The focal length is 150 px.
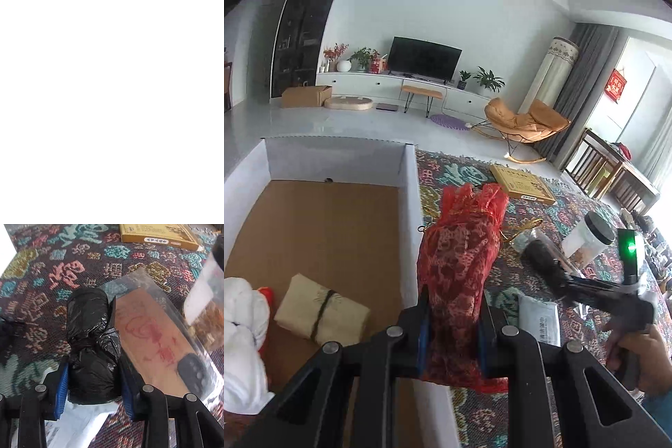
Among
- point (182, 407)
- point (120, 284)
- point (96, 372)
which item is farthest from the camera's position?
point (120, 284)

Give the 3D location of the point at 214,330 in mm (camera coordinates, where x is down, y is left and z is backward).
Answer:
(-3, -113, -135)

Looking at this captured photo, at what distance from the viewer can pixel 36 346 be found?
164 millimetres

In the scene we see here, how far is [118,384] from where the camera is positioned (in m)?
0.101

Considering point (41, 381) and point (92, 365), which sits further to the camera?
point (41, 381)

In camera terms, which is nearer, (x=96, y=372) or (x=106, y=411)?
(x=96, y=372)

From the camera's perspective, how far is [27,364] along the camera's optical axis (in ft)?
0.506

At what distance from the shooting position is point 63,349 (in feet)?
0.537

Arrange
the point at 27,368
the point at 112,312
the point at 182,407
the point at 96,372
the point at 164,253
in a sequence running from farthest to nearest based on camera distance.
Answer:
the point at 164,253 → the point at 27,368 → the point at 112,312 → the point at 96,372 → the point at 182,407

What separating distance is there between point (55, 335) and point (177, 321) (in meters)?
0.147

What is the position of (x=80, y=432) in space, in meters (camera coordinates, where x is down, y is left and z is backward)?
(0.087, 0.025, -0.109)

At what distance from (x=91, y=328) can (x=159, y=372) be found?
0.082 m

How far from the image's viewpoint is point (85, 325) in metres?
0.115

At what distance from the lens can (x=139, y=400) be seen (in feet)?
0.248

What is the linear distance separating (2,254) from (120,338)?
12.56 inches

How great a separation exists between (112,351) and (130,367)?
0.059ft

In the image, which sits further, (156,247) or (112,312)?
(156,247)

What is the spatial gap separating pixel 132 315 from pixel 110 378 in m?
0.089

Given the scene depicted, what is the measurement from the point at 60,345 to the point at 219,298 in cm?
17.5

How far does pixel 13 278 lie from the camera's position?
0.702ft

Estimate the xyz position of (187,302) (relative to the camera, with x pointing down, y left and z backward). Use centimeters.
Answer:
(-3.6, -9.0, -15.5)

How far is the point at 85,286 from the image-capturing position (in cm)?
20.3

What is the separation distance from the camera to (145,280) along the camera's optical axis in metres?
0.199
